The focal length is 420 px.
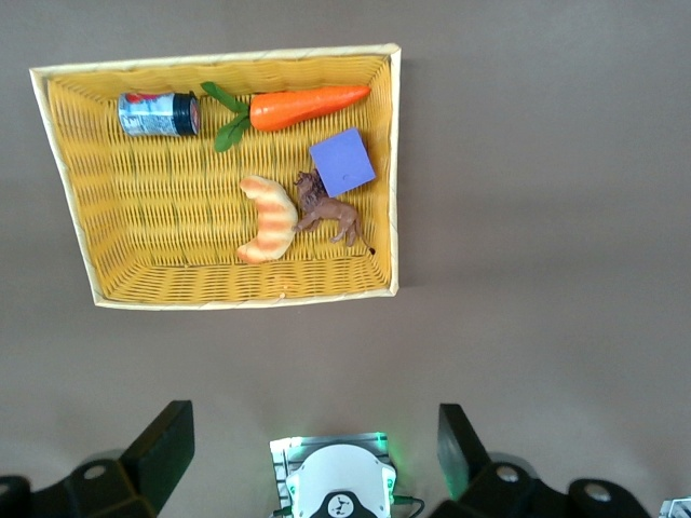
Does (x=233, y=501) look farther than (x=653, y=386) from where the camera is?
Yes

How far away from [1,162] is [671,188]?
0.872 meters

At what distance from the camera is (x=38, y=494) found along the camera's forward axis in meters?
0.104

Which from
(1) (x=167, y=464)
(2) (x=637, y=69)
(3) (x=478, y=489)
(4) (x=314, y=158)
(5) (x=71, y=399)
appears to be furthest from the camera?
(5) (x=71, y=399)

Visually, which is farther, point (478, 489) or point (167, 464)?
point (167, 464)

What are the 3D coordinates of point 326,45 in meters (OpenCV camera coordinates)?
(-0.025, -0.253, 0.490)

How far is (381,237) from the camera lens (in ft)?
1.720

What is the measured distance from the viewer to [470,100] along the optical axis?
0.515m

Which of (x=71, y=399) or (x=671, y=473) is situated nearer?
(x=71, y=399)

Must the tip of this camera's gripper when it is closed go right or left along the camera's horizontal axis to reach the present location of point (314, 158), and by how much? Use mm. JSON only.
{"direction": "left", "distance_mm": 27}

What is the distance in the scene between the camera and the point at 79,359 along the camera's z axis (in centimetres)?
61.6

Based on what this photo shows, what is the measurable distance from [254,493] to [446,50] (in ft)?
2.434

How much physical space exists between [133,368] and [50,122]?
1.178 ft

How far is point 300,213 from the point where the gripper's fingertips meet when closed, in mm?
401

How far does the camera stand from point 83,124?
480 millimetres

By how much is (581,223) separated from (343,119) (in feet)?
1.160

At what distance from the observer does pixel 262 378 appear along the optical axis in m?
0.637

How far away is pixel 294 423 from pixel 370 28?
574 mm

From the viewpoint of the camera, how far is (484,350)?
63.2 cm

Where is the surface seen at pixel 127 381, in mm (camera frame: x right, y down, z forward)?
(-335, 184, 631)

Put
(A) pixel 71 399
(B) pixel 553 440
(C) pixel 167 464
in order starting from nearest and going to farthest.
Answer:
(C) pixel 167 464 → (A) pixel 71 399 → (B) pixel 553 440

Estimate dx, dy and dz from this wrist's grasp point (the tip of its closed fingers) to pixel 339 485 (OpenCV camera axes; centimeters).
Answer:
(-0.2, 28.1, 46.6)

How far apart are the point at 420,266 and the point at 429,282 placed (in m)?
0.028

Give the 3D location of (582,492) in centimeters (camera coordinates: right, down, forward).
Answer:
(5.4, 5.4, 9.6)

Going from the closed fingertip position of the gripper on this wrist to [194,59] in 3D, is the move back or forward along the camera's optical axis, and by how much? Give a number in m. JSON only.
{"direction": "forward", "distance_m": 0.260}

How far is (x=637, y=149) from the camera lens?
54.0 centimetres

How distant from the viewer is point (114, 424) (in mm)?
656
